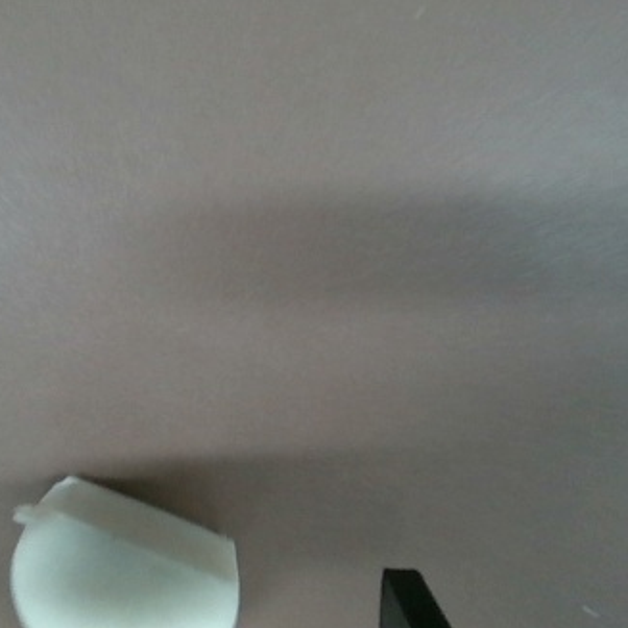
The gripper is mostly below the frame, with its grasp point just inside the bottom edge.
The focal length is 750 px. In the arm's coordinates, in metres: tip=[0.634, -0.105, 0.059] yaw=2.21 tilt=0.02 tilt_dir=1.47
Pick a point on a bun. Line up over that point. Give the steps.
Bun: pixel (127, 613)
Going straight down, the gripper lands at: (169, 529)
Gap right in the image: about -0.012 m
Gap up in the image: about -0.019 m
Image right, in the arm's axes = (cos(yaw), sin(yaw)) = (cos(2.21), sin(2.21)) = (-0.597, 0.803)
Image up, in the arm's axes = (-sin(yaw), cos(yaw)) = (-0.803, -0.597)
Move = gap right * image right + gap up * image up = -0.012 * (-0.597, 0.803) + (-0.019) * (-0.803, -0.597) = (0.022, 0.002) m
New position = tip + move = (0.634, -0.105) + (0.022, 0.002) = (0.656, -0.103) m
Length of the move = sqrt(0.022^2 + 0.002^2) = 0.022 m
Lined up to begin with (within 0.02 m)? 0.022 >= 0.02, so no
